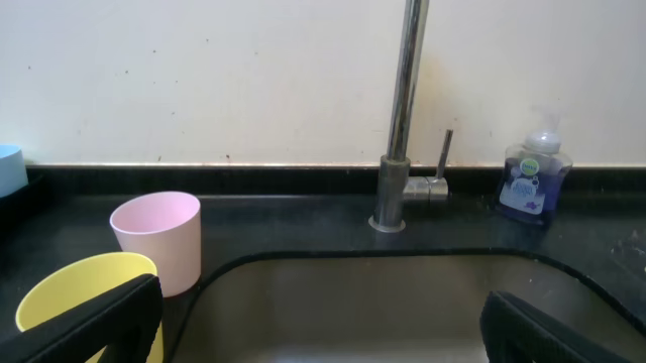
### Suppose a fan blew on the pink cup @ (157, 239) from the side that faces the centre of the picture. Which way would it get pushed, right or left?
left

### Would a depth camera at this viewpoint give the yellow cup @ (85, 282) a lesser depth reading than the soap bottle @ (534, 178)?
yes

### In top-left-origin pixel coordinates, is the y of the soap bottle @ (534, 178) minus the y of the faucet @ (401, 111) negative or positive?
positive

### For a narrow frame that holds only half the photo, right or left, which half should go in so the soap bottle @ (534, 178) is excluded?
left

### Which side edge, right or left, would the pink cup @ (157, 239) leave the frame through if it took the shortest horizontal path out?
left

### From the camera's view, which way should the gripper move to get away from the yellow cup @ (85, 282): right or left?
right

